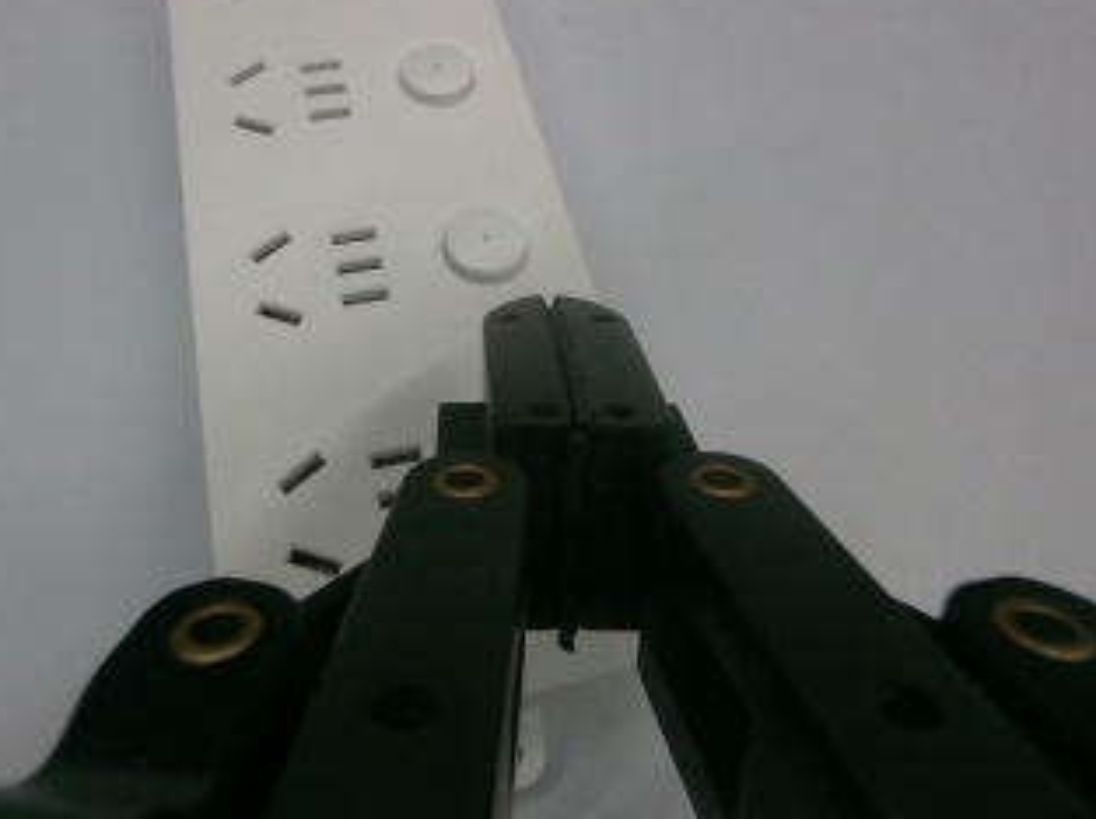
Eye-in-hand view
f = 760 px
width (the round white button near (484, 232)) = 1.4 cm
